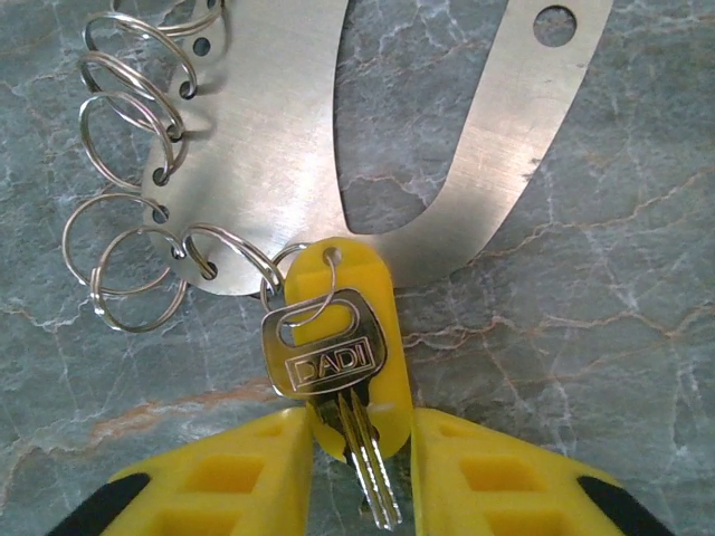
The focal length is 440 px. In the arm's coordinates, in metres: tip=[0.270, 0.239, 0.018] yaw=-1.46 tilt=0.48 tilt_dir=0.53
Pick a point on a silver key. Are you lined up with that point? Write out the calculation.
Silver key: pixel (330, 347)
Going straight down, the gripper lands at: (363, 428)
Gap right in the image ~ -0.005 m
Gap up in the image ~ 0.019 m
Image right, in the arm's axes = (cos(yaw), sin(yaw)) = (cos(-1.46), sin(-1.46)) = (0.111, -0.994)
Image up, in the arm's axes = (-sin(yaw), cos(yaw)) = (0.994, 0.111)
Move = gap right * image right + gap up * image up = -0.005 * (0.111, -0.994) + 0.019 * (0.994, 0.111) = (0.018, 0.007) m
Goal = tip + move = (0.270, 0.239) + (0.018, 0.007) = (0.288, 0.246) m
Distance to move = sqrt(0.018**2 + 0.007**2) = 0.019 m
Lined up (within 0.02 m)? 0.019 < 0.02, so yes
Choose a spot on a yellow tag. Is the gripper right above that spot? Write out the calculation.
Yellow tag: pixel (374, 303)
Going straight down, the gripper lands at: (363, 428)
Gap right in the image ~ 0.003 m
Gap up in the image ~ 0.028 m
Image right, in the arm's axes = (cos(yaw), sin(yaw)) = (cos(-1.46), sin(-1.46)) = (0.111, -0.994)
Image up, in the arm's axes = (-sin(yaw), cos(yaw)) = (0.994, 0.111)
Move = gap right * image right + gap up * image up = 0.003 * (0.111, -0.994) + 0.028 * (0.994, 0.111) = (0.028, 0.000) m
Goal = tip + move = (0.270, 0.239) + (0.028, 0.000) = (0.298, 0.239) m
Distance to move = sqrt(0.028**2 + 0.000**2) = 0.028 m
Lined up (within 0.02 m)? 0.028 >= 0.02, so no
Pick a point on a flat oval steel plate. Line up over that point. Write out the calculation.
Flat oval steel plate: pixel (280, 134)
Going straight down, the gripper lands at: (363, 428)
Gap right in the image ~ -0.019 m
Gap up in the image ~ 0.064 m
Image right, in the arm's axes = (cos(yaw), sin(yaw)) = (cos(-1.46), sin(-1.46)) = (0.111, -0.994)
Image up, in the arm's axes = (-sin(yaw), cos(yaw)) = (0.994, 0.111)
Move = gap right * image right + gap up * image up = -0.019 * (0.111, -0.994) + 0.064 * (0.994, 0.111) = (0.062, 0.026) m
Goal = tip + move = (0.270, 0.239) + (0.062, 0.026) = (0.332, 0.265) m
Distance to move = sqrt(0.062**2 + 0.026**2) = 0.067 m
Lined up already (within 0.02 m)? 0.067 >= 0.02, so no
